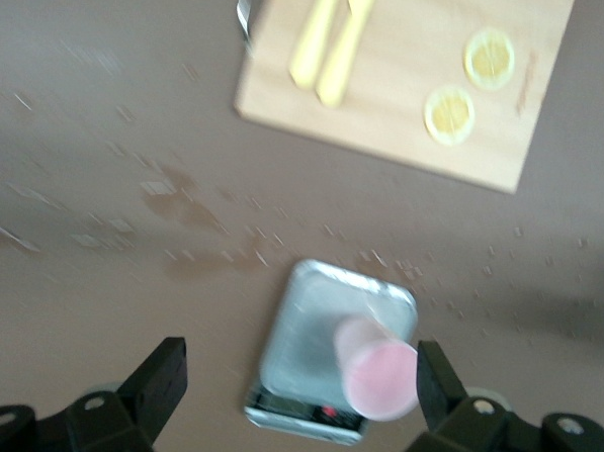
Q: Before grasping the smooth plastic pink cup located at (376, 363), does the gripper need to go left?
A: No
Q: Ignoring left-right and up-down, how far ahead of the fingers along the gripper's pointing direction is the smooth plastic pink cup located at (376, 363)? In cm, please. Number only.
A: 17.3
